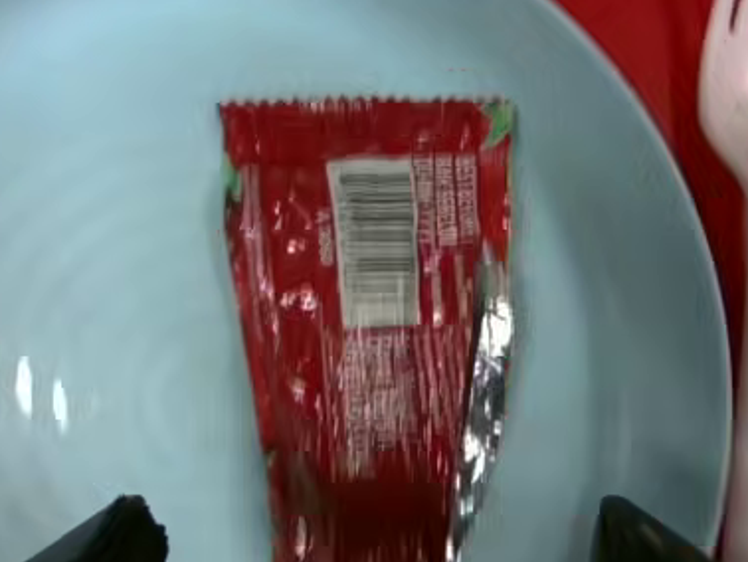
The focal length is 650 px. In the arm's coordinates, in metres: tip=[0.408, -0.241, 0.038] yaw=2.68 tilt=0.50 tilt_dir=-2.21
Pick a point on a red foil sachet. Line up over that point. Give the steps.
Red foil sachet: at (369, 343)
Spot straight below the gripper: (361, 483)
Offset right in the picture ≈ 0.001 m
Offset up in the picture ≈ 0.027 m
Picture right, in the arm's axes = (cos(yaw), sin(yaw)) = (cos(2.68), sin(2.68)) = (-0.895, 0.445)
Picture up, in the arm's axes = (-sin(yaw), cos(yaw)) = (-0.445, -0.895)
Move = offset right × picture right + offset up × picture up = 0.001 × (-0.895, 0.445) + 0.027 × (-0.445, -0.895) = (-0.013, -0.024) m
Target = tip + move = (0.408, -0.241) + (-0.013, -0.024) = (0.395, -0.265) m
Distance to move = √((-0.013)² + (-0.024)²) = 0.027 m
Already lined up (within 0.02 m)? 0.027 ≥ 0.02, so no
